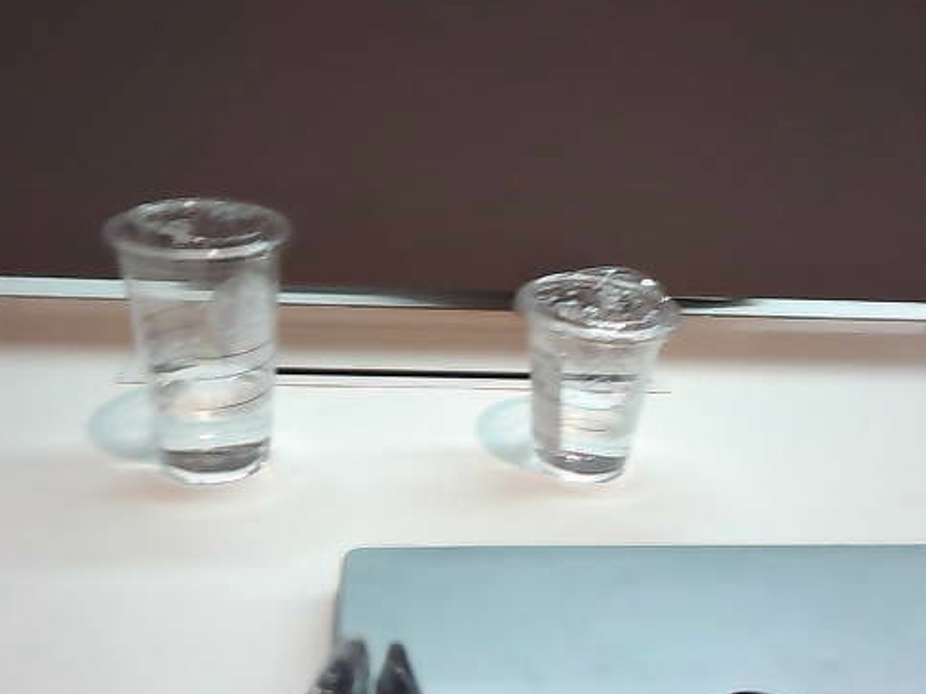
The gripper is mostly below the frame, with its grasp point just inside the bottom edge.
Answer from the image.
### The laptop at pixel <634, 649>: still ahead of the fingertips after they advance 10 in in the direction they face?
No

### Left of the end effector or right of it, where's the laptop at pixel <634, 649>?
Right

